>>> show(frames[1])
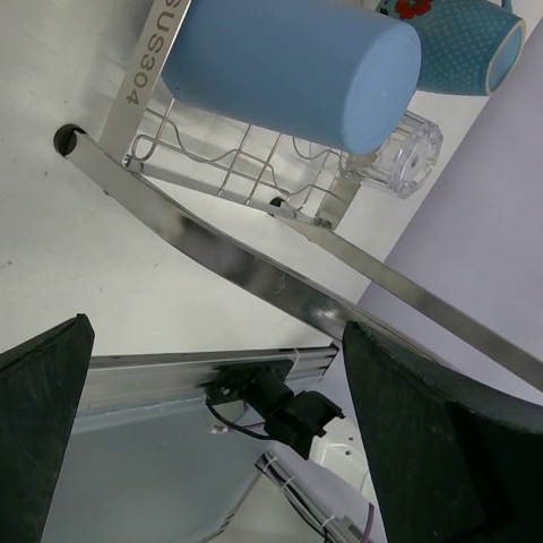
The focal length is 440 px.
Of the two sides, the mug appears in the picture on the right.
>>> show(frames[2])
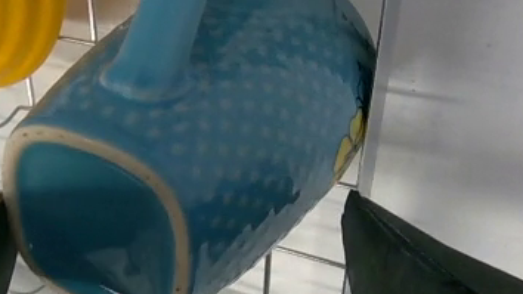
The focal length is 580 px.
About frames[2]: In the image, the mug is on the left.
